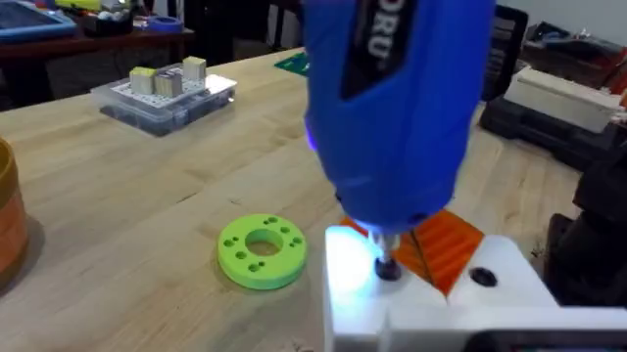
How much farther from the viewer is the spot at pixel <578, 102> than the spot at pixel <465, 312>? 0.62 metres
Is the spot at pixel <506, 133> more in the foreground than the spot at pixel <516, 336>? no
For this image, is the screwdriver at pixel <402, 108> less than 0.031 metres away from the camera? no
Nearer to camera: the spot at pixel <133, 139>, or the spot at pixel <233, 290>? the spot at pixel <233, 290>
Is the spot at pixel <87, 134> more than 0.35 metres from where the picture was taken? yes
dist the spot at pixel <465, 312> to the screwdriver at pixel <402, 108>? 0.04 metres
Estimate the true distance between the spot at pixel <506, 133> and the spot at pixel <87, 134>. 0.75 metres
